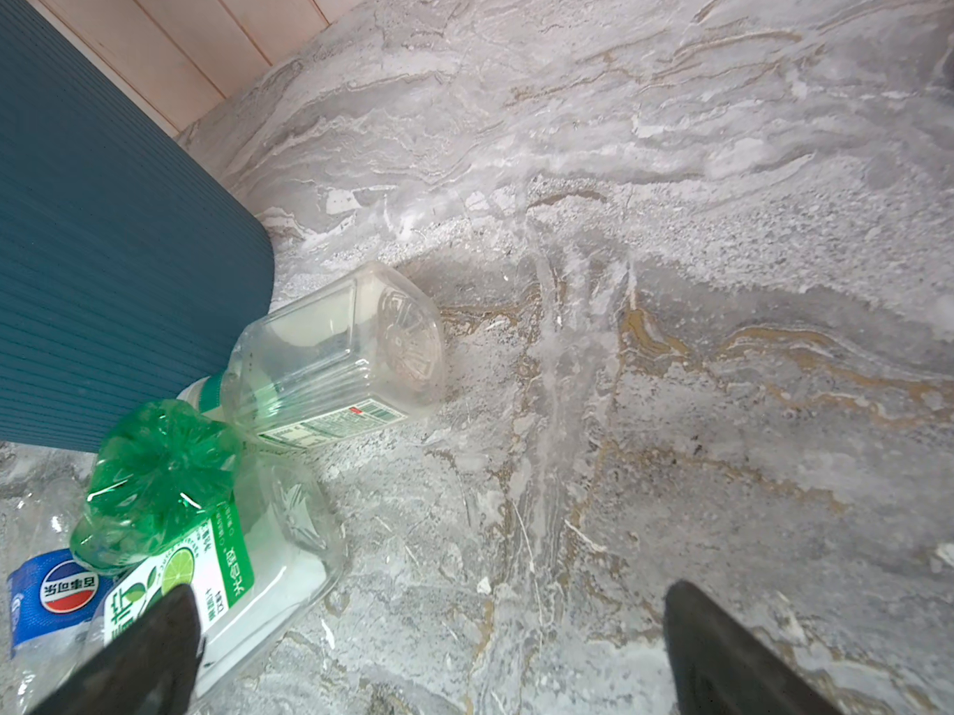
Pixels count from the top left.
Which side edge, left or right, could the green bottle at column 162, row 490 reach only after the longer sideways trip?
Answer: right
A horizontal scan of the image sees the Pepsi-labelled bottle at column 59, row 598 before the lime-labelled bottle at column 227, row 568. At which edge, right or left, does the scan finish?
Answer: right
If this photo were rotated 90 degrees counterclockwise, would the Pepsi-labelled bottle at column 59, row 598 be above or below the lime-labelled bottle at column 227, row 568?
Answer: below
